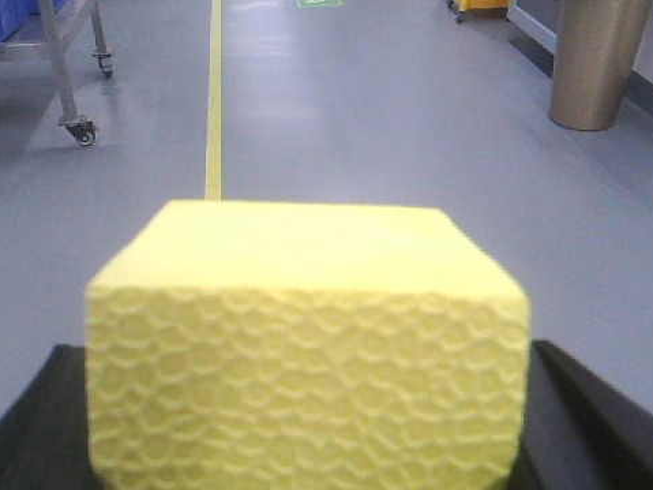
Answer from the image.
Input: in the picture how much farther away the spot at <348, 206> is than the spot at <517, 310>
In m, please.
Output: 0.031
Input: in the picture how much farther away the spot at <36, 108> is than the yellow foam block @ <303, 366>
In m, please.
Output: 2.650
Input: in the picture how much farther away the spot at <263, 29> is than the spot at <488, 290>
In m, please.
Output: 3.405
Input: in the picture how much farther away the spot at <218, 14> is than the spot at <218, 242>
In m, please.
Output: 3.628
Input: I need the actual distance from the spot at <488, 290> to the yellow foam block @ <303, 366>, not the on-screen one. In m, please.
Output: 0.025
